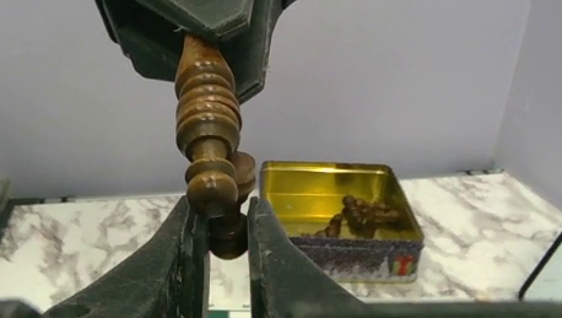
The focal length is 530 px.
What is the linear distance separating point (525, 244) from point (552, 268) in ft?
0.49

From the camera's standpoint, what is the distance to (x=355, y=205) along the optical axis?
0.68 m

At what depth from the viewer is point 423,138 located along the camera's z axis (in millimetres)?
836

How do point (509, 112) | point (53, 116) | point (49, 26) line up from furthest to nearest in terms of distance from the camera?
point (509, 112)
point (53, 116)
point (49, 26)

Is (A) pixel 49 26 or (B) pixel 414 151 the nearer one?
(A) pixel 49 26

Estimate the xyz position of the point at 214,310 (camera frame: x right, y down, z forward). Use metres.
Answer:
(-0.014, 0.031, 0.108)

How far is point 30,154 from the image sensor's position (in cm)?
70.1

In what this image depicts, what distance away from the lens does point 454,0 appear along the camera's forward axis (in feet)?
2.45

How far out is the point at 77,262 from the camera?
0.58 m

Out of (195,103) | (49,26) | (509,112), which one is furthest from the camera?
(509,112)

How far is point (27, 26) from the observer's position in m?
0.63

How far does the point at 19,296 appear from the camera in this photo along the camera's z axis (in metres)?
0.52

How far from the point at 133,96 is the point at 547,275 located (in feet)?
1.71

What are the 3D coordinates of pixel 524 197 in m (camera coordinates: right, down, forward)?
(0.337, 0.052, 0.761)

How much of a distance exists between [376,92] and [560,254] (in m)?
0.35

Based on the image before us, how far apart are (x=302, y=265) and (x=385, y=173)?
613 millimetres

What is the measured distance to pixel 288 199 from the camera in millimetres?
706

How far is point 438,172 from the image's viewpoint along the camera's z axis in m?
0.87

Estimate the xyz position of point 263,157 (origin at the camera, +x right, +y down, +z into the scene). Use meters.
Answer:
(-0.028, -0.002, 0.785)

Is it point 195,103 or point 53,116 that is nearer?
point 195,103

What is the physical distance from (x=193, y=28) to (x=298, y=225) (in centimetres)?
53.5

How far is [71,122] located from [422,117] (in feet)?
1.67
